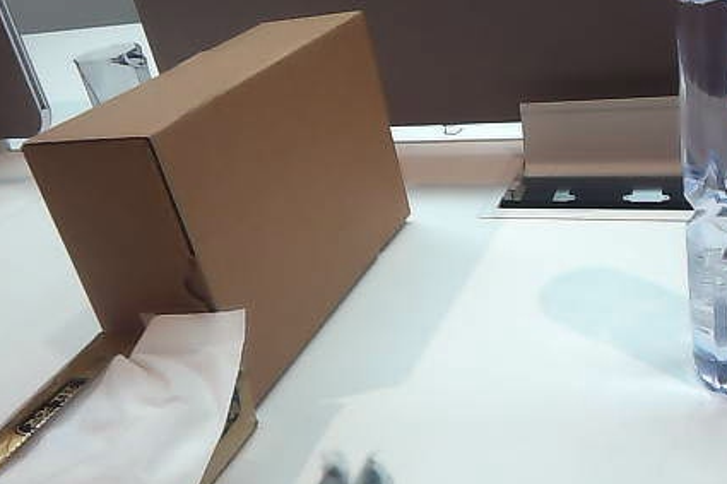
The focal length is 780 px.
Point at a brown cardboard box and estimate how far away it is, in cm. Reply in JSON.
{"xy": [233, 183], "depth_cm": 42.9}
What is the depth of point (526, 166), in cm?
70.0
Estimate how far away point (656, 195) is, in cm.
60.4
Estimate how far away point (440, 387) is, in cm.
44.4
